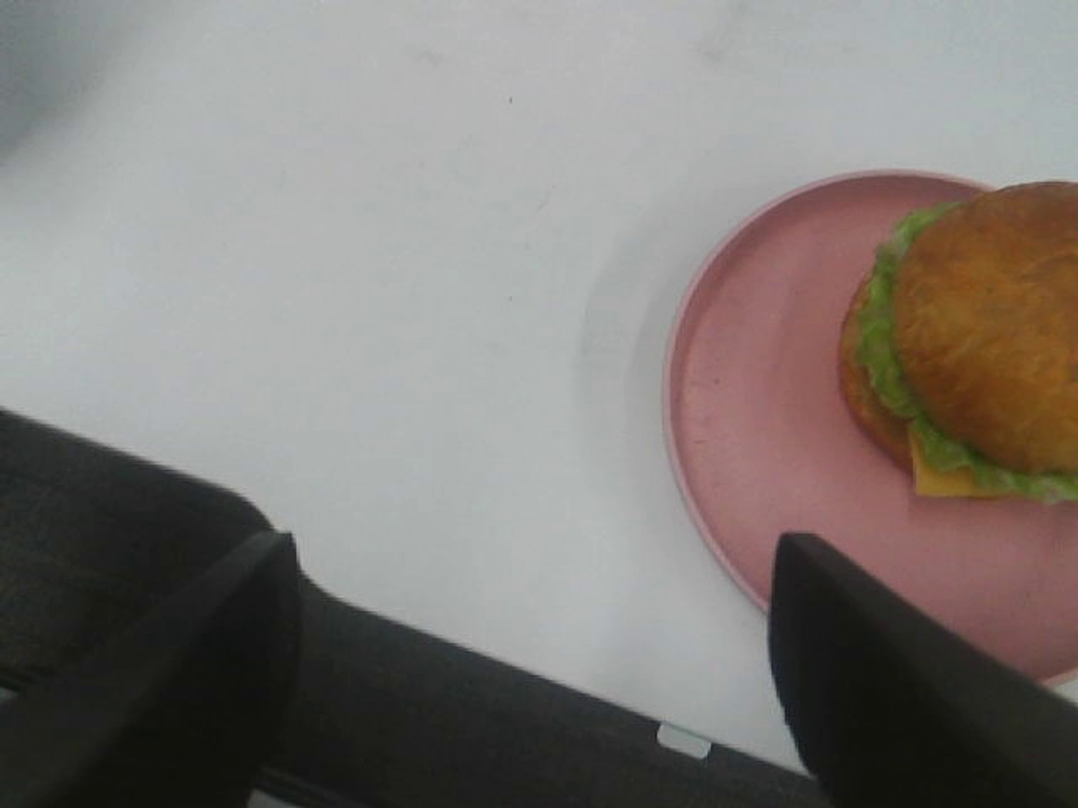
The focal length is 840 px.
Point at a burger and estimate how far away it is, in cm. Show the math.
Location: (960, 329)
Edges: (958, 204), (958, 495)
Size in the image = 495 − 204 = 291 px
Physical size ≈ 9.9 cm
Depth = focal length × physical size / size in the image = 840 × 9.9 / 291 = 28.6 cm
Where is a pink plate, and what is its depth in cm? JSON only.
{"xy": [768, 450], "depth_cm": 33.3}
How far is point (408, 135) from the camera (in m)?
0.388
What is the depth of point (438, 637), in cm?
31.3
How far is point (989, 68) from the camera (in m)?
0.412
